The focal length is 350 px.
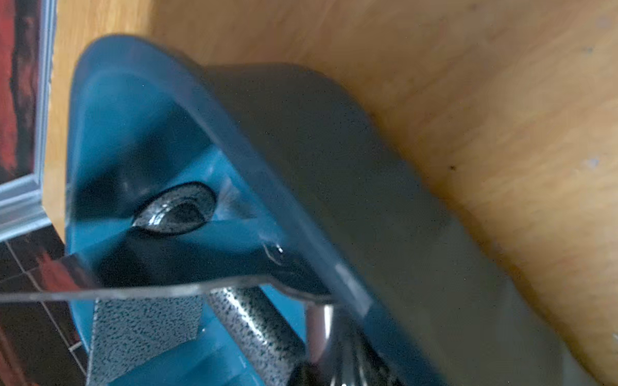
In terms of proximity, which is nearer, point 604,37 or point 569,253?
point 604,37

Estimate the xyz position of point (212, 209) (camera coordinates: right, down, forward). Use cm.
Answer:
(-4.3, 0.7, 16.1)

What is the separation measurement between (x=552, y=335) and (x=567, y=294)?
0.01 meters

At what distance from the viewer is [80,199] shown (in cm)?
13.5

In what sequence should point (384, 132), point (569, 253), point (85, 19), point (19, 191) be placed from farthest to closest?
point (19, 191) > point (85, 19) > point (384, 132) > point (569, 253)

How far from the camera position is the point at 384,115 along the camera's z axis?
12.3cm

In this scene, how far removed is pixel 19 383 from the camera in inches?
18.52

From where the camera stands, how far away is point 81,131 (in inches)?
4.29

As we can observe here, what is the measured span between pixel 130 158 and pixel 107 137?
1.8 centimetres

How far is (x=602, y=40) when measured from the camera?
3.09 inches

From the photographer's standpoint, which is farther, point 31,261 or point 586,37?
point 31,261

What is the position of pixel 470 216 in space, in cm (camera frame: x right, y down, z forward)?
(5.6, 0.8, 11.5)

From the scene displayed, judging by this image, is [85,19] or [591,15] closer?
[591,15]

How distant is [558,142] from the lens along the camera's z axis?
0.09m

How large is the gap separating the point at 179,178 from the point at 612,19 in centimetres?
15.8

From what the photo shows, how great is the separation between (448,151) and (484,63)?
0.091ft

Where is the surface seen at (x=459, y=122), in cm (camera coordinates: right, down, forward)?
(4.9, -2.1, 10.7)

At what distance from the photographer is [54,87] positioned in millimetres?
310

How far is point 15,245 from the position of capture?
51.7 cm

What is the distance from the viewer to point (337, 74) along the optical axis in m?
0.13

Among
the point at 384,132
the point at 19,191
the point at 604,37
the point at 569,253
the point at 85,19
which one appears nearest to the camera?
the point at 604,37

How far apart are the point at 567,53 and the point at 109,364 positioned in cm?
23.6
